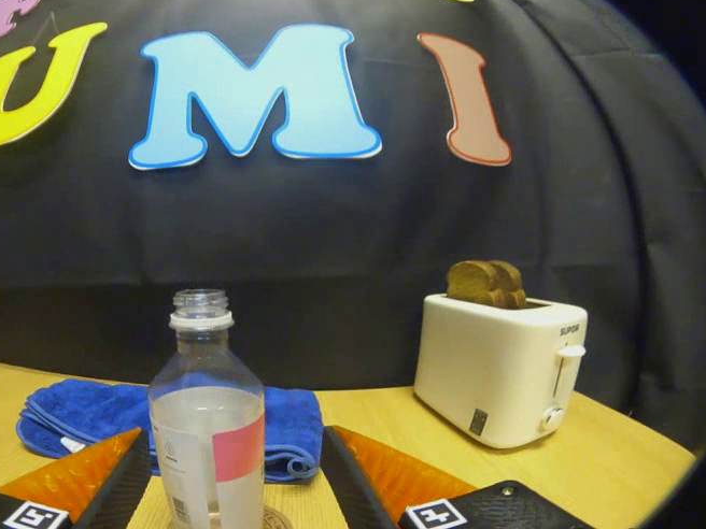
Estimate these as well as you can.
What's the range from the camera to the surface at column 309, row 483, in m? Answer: 0.250
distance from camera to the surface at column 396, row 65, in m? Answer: 0.498
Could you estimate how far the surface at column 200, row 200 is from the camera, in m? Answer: 0.438
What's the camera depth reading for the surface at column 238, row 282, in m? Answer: 0.456
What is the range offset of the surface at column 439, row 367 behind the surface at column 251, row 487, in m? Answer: 0.285
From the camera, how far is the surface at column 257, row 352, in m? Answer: 0.470
